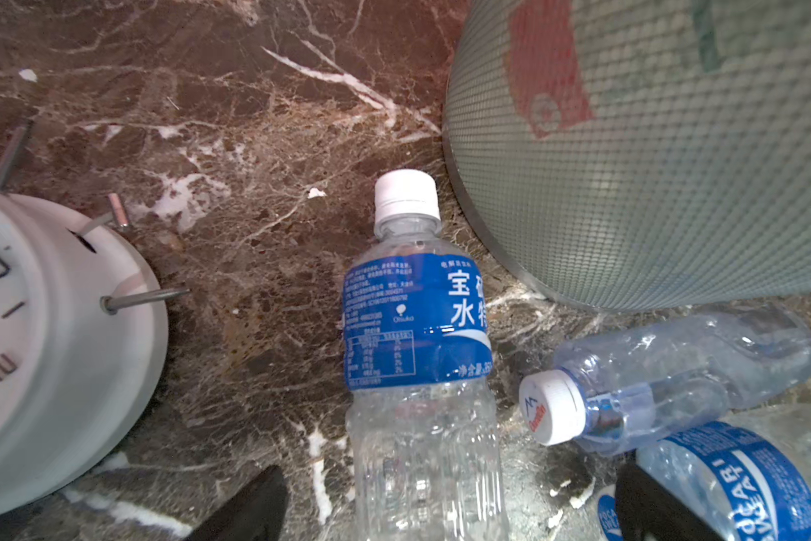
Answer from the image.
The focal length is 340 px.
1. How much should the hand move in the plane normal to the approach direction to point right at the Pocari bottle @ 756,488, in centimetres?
It's 14.4 cm to the right and 5.8 cm down.
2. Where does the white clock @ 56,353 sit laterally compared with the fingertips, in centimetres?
Just about 12.0 cm to the left.
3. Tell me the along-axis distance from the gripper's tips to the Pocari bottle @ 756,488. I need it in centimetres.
3.7 cm more.
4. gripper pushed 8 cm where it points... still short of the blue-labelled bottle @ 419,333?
nope
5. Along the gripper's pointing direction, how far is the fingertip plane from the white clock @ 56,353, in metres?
About 0.024 m.
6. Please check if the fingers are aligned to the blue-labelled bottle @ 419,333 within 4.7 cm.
yep
